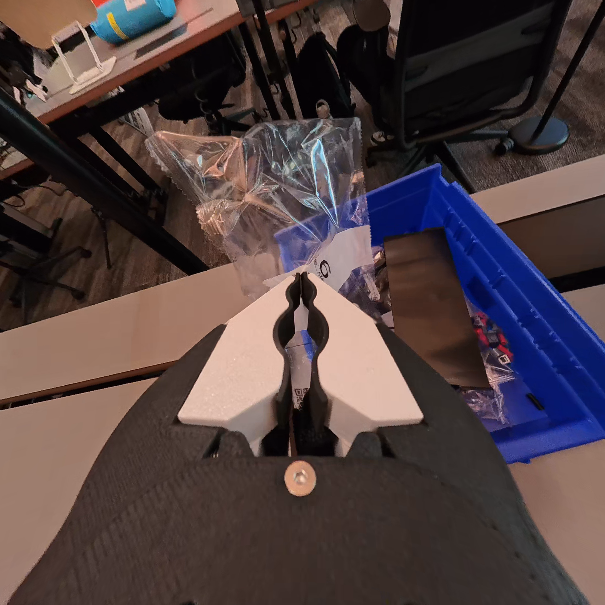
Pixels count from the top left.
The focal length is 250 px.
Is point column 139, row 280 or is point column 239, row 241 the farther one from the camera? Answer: point column 139, row 280
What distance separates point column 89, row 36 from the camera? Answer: Looks like 1449 millimeters.
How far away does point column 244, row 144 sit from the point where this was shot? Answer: That's 147 millimeters.
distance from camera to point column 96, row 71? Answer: Roughly 1097 millimeters.
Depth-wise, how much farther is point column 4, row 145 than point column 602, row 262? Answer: Estimated 1129 millimeters.
